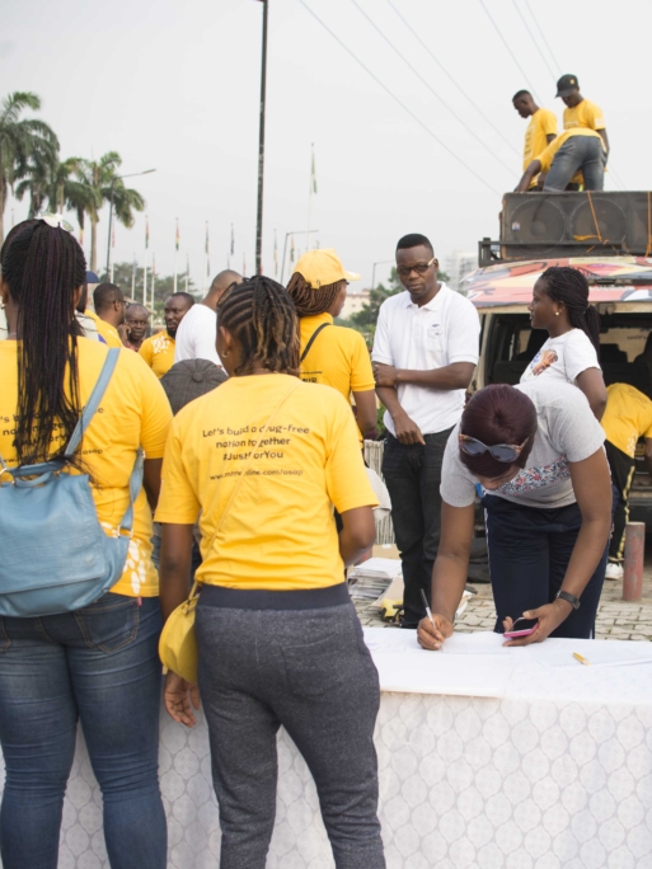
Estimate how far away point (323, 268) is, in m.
4.130
